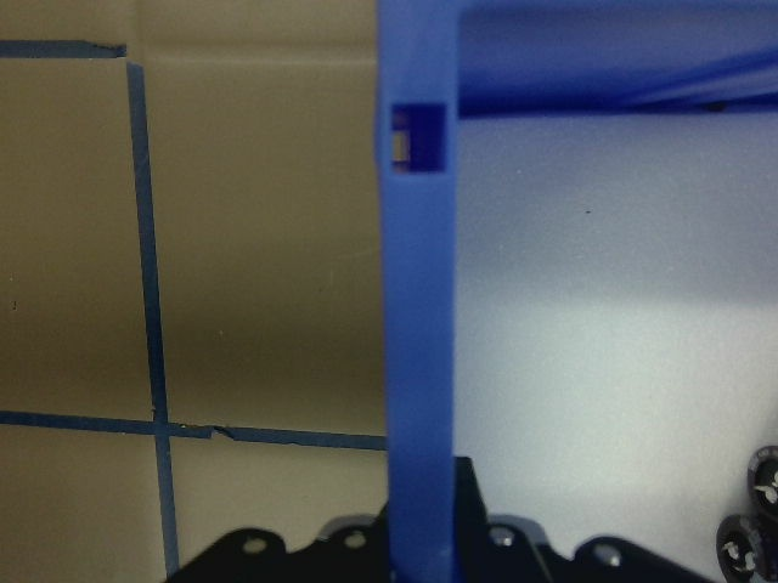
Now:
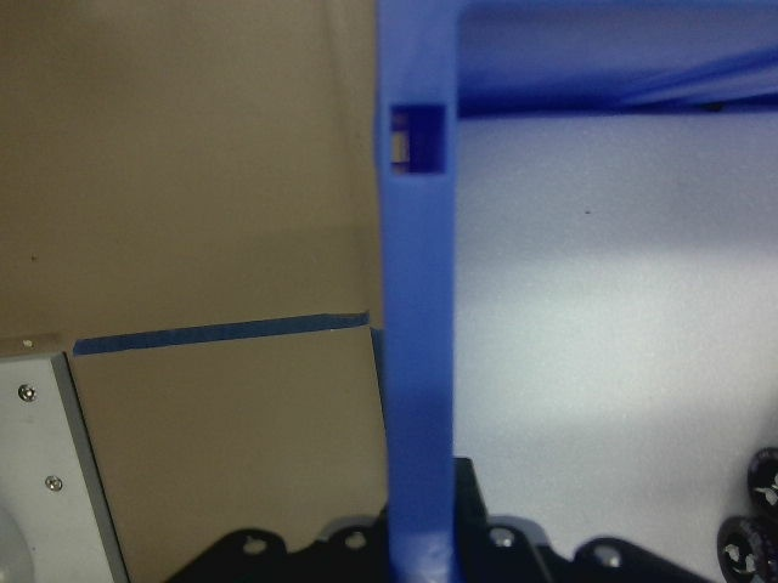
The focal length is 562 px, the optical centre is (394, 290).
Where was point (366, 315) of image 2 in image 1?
[124, 49]
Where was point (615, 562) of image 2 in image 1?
on the gripper
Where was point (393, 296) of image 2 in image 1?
moved
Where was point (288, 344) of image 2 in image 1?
[49, 71]
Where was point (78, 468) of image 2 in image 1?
out of view
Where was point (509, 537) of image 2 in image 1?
on the gripper
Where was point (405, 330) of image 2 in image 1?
moved
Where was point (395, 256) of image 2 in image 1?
moved
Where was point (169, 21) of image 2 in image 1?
out of view
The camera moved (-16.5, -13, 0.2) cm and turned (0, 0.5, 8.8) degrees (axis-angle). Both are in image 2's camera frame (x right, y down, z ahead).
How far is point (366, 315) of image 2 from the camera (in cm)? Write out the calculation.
In image 1: (124, 49)
Lens distortion: small
Without the rotation = (124, 49) rotated by (0, -0.5, -8.8) degrees = (84, 93)
Shift in x = 84 - 366 = -282 px
Pixels from centre = 84 - 394 = -310 px
Depth = (focal length * move right - pixels from centre * move ahead) / shift = (562 * (-16.5) - (-310) * 0.2) / (-282) = (-9273 - (-62)) / (-282) = -9211 / (-282) = 32.7 cm
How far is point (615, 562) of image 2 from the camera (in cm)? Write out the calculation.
In image 1: it moves with the camera, so can't triangulate
Depth by eye: about 10.2 cm
